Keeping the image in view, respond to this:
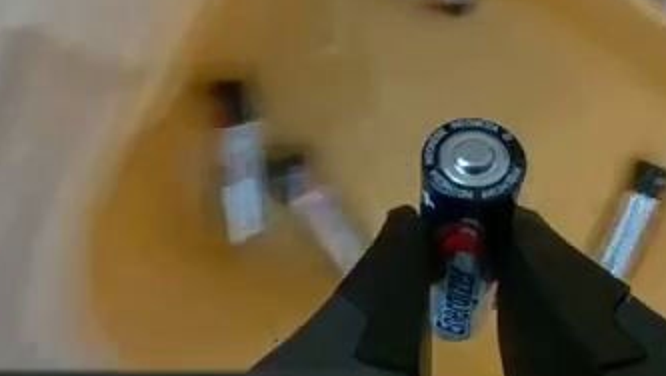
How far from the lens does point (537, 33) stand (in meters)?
0.223

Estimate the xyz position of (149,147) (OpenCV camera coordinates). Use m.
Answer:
(-0.057, -0.013, 0.210)

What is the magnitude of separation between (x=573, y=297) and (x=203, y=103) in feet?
0.516

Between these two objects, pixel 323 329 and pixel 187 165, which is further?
pixel 187 165

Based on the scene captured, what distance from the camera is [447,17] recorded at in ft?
0.706

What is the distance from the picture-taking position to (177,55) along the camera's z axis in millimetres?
203

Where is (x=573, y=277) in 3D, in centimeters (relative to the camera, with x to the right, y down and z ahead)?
(2.9, 1.1, 7.7)

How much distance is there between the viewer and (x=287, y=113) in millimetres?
215

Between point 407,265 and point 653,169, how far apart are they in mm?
197

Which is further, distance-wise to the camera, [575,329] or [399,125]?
[399,125]

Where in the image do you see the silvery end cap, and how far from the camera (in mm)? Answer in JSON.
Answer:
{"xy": [475, 161], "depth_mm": 88}

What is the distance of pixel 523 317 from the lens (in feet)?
0.275

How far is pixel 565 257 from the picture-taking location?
0.084 m

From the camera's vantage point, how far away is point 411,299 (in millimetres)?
74

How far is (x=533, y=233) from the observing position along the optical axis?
0.302 ft

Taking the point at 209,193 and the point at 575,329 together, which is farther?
the point at 209,193

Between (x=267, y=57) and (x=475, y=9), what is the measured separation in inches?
2.87

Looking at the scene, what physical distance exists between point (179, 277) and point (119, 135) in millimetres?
50
